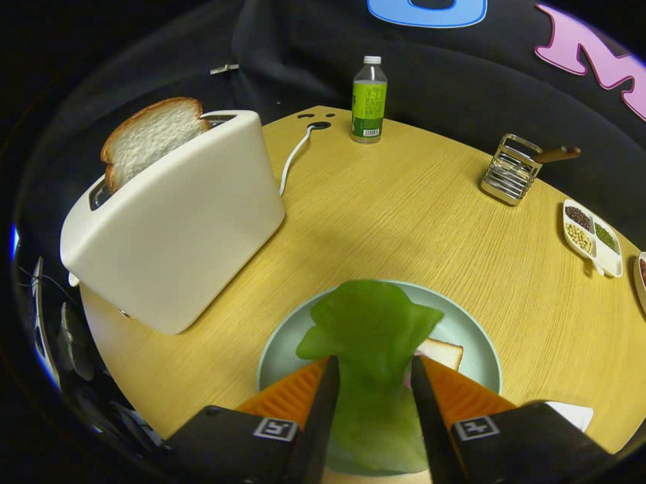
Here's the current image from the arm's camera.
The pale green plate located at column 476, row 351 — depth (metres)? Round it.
0.16 metres
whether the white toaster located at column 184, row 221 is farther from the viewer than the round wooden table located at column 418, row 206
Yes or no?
no
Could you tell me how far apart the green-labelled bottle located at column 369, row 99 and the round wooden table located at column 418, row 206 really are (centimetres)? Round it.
25 centimetres
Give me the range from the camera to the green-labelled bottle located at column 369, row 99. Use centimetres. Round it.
38 centimetres
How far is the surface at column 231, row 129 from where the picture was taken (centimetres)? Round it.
18 centimetres
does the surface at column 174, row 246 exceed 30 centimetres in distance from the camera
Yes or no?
no
